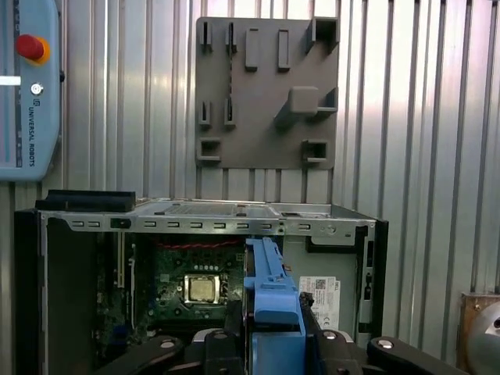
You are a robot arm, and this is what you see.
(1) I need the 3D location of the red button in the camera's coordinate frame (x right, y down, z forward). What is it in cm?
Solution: (-27.6, -18.2, 38.4)
